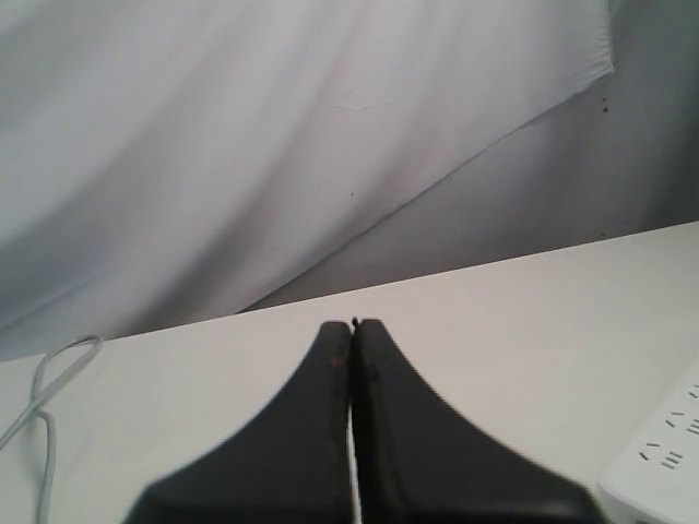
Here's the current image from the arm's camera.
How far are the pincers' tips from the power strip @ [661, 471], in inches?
12.6
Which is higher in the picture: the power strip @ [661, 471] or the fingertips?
the fingertips
